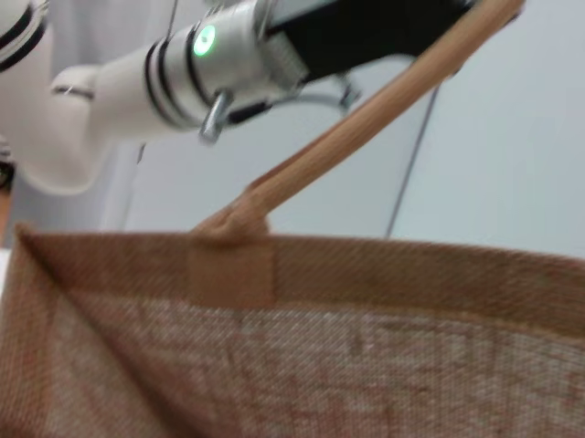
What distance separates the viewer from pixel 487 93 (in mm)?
714

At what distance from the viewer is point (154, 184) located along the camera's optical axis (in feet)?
2.653

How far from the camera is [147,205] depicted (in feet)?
2.670

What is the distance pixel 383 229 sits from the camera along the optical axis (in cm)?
90.4

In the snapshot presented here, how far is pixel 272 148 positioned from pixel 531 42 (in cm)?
37.7

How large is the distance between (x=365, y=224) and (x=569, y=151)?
0.386 meters

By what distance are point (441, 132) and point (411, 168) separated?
83 millimetres

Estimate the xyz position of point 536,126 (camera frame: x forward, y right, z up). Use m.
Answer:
(0.610, 0.259, 0.103)

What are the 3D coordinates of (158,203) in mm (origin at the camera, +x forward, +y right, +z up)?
(817, -206, 26)

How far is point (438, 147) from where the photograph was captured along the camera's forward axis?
808 millimetres

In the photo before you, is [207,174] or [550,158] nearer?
[550,158]

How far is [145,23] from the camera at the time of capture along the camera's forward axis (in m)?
0.742

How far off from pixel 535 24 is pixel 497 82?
0.079 metres

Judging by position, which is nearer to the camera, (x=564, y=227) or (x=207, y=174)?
(x=564, y=227)

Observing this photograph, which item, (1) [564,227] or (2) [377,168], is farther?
(2) [377,168]

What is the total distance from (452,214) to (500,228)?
10.5 cm

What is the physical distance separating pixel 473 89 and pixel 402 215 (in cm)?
21.9

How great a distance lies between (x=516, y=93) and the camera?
2.141 feet

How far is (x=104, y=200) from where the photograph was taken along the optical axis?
2.606ft

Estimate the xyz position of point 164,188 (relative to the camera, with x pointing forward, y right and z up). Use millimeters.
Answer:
(814, -196, 47)

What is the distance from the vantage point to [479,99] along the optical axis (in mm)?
729
